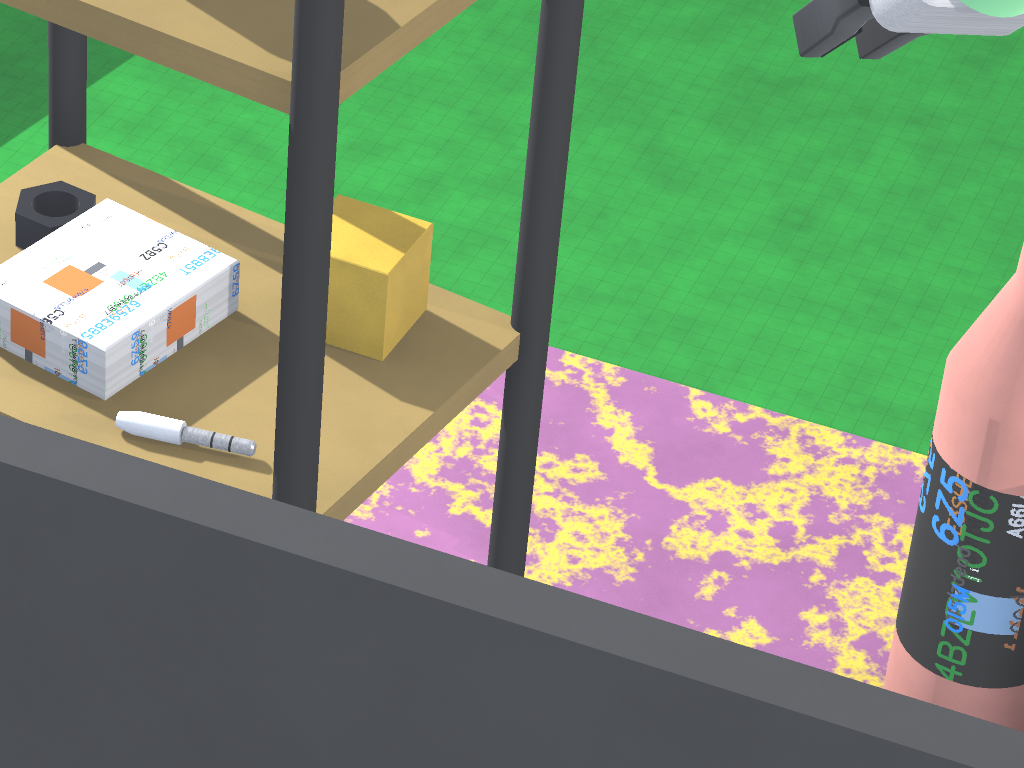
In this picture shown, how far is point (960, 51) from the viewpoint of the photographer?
12.161 feet

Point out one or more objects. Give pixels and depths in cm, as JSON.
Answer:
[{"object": "box", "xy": [112, 297], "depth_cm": 133.7}]

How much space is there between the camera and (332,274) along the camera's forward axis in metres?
1.346

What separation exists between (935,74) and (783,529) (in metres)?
2.091

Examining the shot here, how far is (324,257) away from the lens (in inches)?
46.33

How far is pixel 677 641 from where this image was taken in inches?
36.18

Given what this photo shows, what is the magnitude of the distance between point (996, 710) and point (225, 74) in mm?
534

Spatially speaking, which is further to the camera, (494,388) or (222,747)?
(494,388)

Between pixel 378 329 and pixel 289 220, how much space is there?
18.8 cm

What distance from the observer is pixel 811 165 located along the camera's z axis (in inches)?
137.21

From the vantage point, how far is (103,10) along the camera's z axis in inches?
46.32

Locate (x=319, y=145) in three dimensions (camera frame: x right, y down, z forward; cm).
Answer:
(-6.7, -8.3, 114.6)

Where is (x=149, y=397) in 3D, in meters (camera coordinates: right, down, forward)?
(-0.146, 0.005, 1.328)

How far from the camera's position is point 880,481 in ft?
5.503

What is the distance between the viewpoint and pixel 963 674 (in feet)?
4.886

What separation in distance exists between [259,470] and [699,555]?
0.378 metres

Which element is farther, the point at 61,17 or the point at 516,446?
the point at 516,446
